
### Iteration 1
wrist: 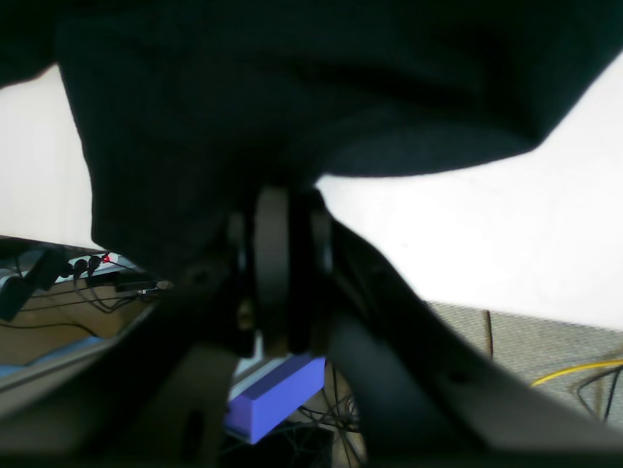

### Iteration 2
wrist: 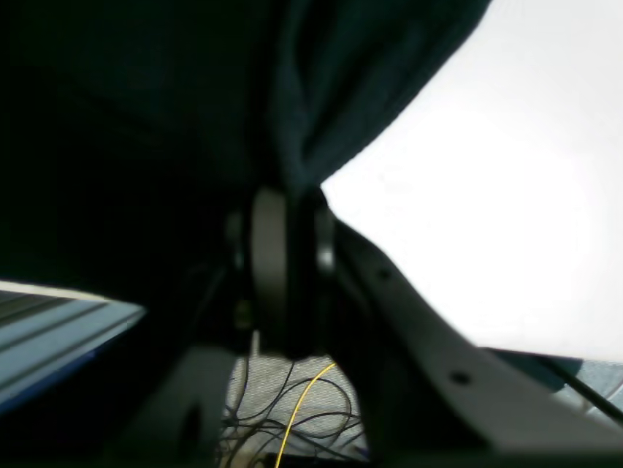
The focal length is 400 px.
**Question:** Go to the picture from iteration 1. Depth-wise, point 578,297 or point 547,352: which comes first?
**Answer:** point 578,297

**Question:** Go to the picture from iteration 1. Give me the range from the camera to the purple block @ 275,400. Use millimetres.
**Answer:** 368 mm


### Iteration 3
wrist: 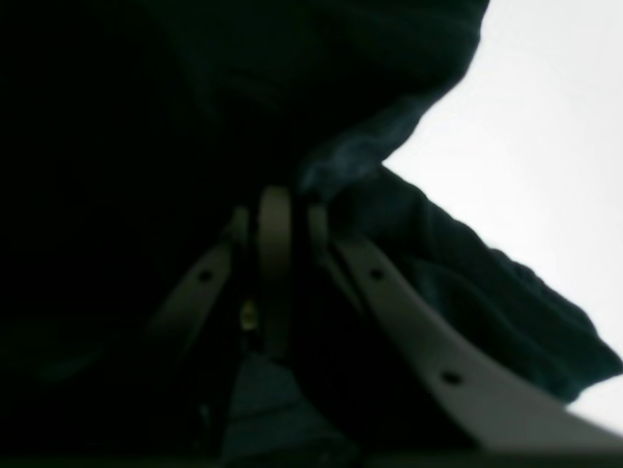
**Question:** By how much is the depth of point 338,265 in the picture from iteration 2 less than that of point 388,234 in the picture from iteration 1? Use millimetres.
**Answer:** 58 mm

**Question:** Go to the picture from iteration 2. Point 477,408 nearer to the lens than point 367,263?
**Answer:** yes

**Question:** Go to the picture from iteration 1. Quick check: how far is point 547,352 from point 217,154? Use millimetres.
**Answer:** 877 mm

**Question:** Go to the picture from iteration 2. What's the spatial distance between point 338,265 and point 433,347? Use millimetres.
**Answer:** 31 mm

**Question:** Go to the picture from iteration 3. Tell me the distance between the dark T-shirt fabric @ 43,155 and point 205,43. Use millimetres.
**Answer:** 70 mm

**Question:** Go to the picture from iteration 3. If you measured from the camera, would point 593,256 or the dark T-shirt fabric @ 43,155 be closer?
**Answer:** the dark T-shirt fabric @ 43,155

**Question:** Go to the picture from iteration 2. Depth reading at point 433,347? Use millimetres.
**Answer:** 62 mm

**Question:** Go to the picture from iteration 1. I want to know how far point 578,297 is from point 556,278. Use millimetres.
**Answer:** 8 mm

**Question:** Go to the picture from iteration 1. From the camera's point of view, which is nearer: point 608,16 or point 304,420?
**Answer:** point 608,16

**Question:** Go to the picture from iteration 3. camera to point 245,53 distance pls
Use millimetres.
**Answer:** 135 mm

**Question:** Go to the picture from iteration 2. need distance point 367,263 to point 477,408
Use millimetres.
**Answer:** 38 mm

